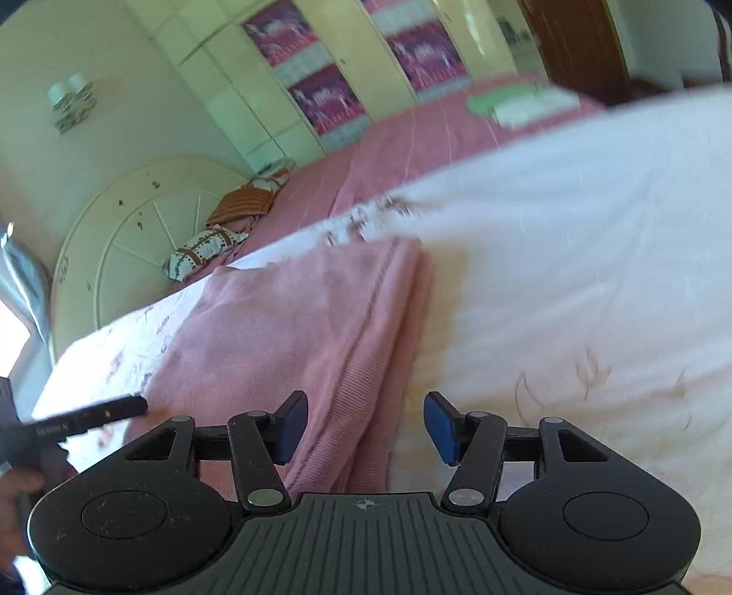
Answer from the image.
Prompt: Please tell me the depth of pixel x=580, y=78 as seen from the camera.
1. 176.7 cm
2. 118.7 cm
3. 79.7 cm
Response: 1. 176.7 cm

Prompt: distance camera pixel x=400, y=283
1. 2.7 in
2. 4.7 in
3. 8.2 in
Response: 3. 8.2 in

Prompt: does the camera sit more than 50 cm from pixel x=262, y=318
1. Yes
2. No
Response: 2. No

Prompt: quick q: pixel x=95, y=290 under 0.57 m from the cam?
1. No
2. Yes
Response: 1. No

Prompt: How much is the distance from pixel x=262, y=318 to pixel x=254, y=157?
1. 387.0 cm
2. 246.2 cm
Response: 2. 246.2 cm

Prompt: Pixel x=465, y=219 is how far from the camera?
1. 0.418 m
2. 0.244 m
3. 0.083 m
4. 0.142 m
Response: 2. 0.244 m

